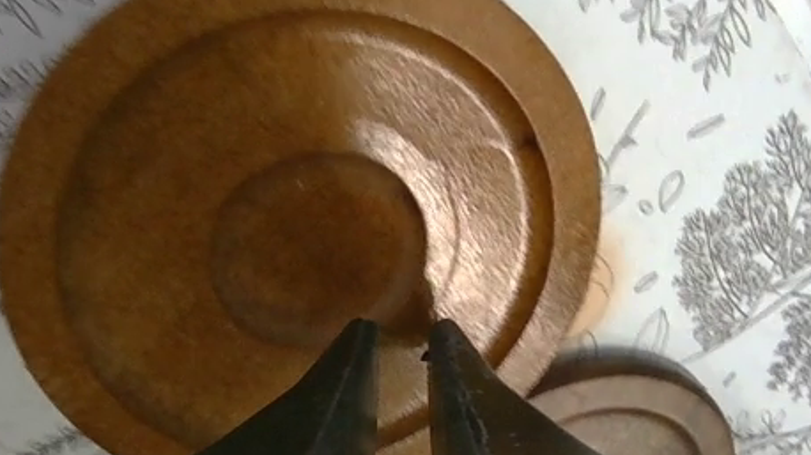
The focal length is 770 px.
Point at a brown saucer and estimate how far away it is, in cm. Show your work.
Location: (285, 216)
Edges: (0, 197), (596, 219)
Span in the image = sqrt((596 - 0)**2 + (219 - 197)**2) = 596 px
Real span ~ 10.6 cm
Distance = focal length * real span / span in the image = 770 * 10.6 / 596 = 13.7 cm
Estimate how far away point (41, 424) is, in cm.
15.0
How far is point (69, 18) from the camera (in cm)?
12.3
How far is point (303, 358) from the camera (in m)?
0.151
